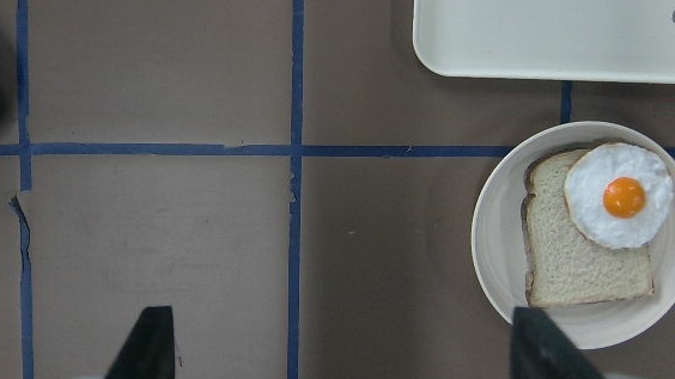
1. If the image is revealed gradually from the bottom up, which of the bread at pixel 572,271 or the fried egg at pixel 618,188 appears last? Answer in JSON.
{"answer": "the fried egg"}
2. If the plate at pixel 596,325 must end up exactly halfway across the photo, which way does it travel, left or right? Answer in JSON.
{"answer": "left"}
